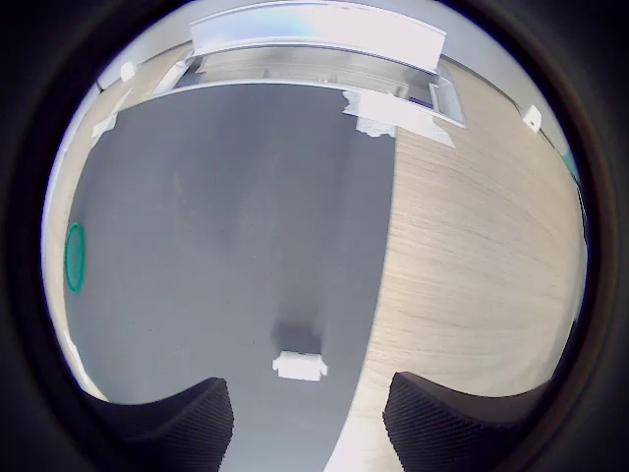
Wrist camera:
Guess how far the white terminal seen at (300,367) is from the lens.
Approx. 140 mm
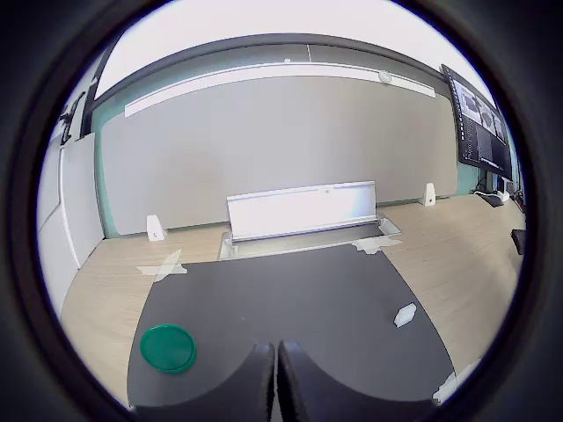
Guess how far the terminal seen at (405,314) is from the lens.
Approx. 231 mm
